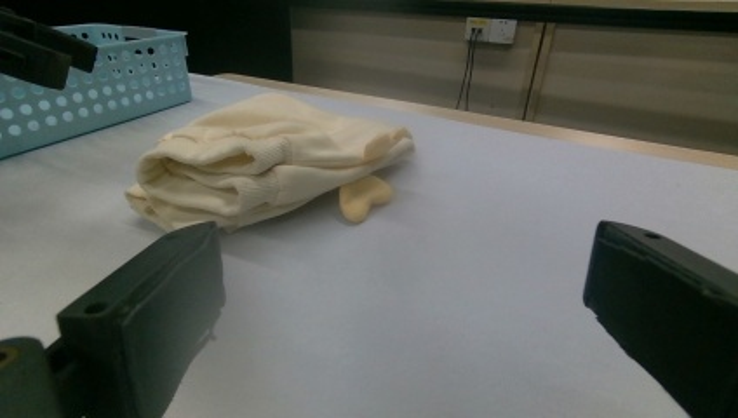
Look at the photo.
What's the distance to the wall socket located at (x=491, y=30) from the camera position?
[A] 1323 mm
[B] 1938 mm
A
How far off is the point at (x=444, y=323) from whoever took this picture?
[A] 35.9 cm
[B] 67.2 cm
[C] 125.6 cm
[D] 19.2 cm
D
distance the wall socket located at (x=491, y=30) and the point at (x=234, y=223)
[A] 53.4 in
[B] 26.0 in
A
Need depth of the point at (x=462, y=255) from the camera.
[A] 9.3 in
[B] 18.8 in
A
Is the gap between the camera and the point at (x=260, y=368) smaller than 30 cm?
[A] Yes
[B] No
A
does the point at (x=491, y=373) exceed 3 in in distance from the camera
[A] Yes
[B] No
A
